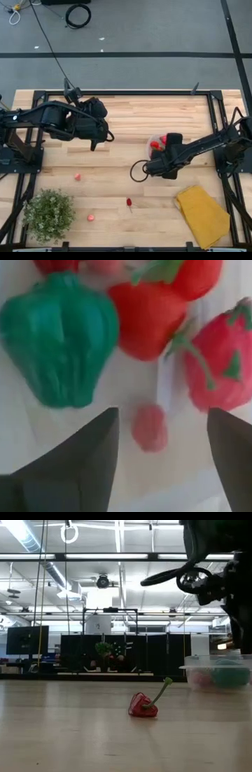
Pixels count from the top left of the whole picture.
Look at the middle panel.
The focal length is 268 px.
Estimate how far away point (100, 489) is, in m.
0.075
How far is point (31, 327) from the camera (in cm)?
9.8
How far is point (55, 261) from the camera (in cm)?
11.5
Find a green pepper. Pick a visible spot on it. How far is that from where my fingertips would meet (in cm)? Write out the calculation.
Where the fingertips would meet: pixel (168, 415), depth ≈ 10.9 cm
Green pepper: pixel (58, 344), depth ≈ 10.3 cm
Forward = object depth - fingertip depth = 10.3 - 10.9 = -0.6 cm
Right of the fingertips ≈ -4.3 cm
Down from the fingertips ≈ -2.9 cm
Straight-line distance = √(forward² + right² + down²) = √((-0.6)² + (-4.3)² + (-2.9)²) = 5.2 cm
